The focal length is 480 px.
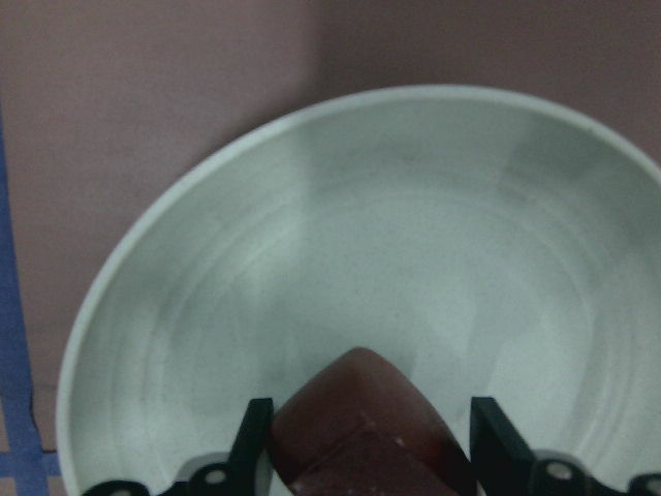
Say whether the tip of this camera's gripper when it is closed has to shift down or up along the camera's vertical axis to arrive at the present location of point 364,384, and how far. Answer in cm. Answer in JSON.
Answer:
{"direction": "up", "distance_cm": 2.2}

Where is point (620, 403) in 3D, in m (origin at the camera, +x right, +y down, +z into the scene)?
(0.100, 0.055, 0.168)

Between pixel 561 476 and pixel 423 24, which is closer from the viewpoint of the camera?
pixel 561 476

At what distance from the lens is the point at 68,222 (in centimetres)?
13.5

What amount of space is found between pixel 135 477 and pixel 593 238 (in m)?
0.159

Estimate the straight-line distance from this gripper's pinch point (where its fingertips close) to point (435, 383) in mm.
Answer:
25

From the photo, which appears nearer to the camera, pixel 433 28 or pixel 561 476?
pixel 561 476

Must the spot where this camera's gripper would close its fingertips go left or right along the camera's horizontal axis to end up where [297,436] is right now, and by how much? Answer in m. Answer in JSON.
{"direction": "left", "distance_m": 0.021}

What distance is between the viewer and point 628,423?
6.61 inches

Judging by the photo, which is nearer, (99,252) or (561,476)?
(561,476)

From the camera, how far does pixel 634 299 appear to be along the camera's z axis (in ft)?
0.504

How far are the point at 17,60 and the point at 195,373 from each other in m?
0.099

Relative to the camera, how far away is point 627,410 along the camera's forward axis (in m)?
0.167

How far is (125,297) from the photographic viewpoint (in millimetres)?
123

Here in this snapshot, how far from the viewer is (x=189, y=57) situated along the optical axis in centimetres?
12.7

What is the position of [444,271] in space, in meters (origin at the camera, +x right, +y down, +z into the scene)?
(0.034, 0.008, 0.150)

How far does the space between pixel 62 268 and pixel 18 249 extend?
0.042ft

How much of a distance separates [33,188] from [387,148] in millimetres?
98

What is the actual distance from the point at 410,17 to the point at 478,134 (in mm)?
38

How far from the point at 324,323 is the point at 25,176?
0.095 m

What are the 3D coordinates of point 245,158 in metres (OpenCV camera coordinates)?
(-0.021, -0.021, 0.113)

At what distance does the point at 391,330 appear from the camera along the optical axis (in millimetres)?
154

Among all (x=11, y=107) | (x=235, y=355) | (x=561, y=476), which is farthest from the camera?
(x=235, y=355)

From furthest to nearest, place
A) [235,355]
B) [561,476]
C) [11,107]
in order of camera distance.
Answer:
1. [235,355]
2. [11,107]
3. [561,476]

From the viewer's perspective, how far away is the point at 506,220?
146 millimetres

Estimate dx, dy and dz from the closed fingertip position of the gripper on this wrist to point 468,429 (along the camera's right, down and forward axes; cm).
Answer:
(3.6, 0.6, 0.9)

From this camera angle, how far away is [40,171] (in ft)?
0.429
